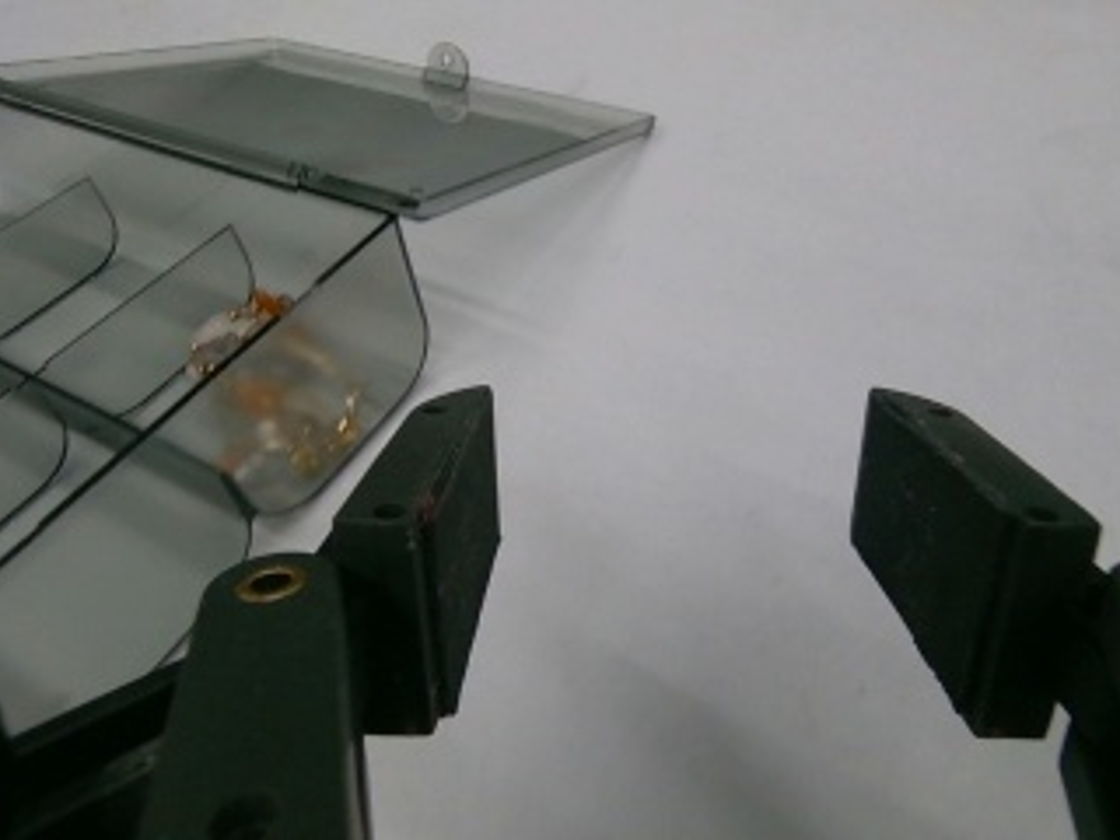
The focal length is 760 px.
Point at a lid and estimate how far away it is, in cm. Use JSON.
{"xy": [400, 138], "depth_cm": 26.9}
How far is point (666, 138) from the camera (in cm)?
25.8
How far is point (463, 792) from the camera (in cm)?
12.8
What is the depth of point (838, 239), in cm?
21.7
